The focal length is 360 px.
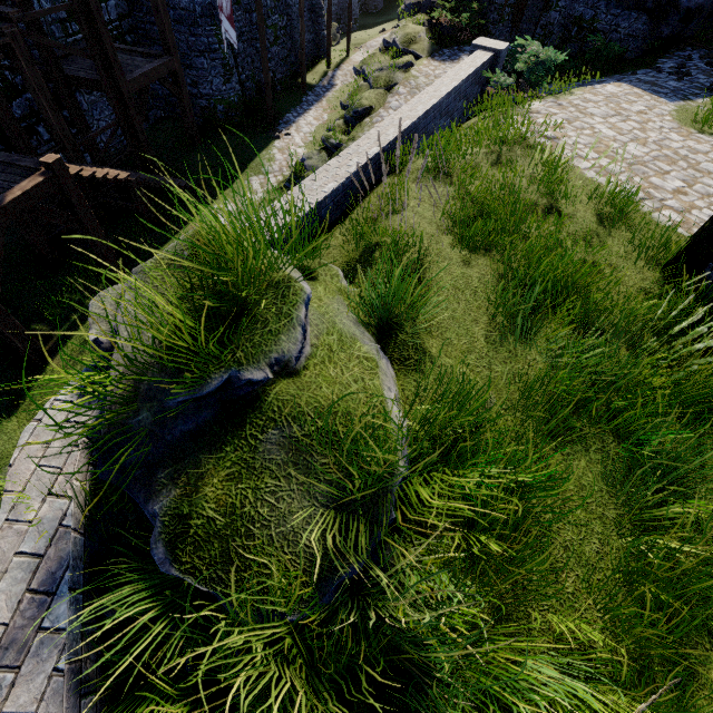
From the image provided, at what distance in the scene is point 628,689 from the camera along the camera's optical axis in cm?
214

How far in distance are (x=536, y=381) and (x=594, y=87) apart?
34.8 feet

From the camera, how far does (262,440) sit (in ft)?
7.67

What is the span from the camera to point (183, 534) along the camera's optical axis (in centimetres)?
211

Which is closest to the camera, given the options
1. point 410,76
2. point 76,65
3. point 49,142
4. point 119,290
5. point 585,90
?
point 119,290

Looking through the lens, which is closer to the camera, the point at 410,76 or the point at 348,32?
the point at 410,76

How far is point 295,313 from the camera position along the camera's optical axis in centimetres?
263

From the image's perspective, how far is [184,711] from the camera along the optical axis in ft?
6.66

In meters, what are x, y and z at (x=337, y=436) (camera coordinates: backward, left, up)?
(-2.41, 0.13, -0.54)

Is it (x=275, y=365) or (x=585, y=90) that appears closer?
(x=275, y=365)

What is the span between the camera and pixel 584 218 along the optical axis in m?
5.30

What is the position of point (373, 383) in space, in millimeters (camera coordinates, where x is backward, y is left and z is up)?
(-2766, -134, -212)

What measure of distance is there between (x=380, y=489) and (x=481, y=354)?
1.89 metres

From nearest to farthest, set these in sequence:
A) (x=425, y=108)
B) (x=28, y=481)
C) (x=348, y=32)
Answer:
(x=28, y=481)
(x=425, y=108)
(x=348, y=32)

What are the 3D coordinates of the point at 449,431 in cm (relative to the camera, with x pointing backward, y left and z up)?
(-265, -69, -56)

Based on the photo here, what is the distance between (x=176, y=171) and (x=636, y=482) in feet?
53.0

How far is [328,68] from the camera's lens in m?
21.3

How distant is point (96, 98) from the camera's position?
1383 cm

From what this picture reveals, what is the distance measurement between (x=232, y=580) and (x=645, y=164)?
29.8 ft

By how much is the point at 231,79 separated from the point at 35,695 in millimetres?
19527

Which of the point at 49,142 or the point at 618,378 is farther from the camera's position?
the point at 49,142

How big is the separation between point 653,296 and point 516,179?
8.88 ft

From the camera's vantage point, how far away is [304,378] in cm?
258
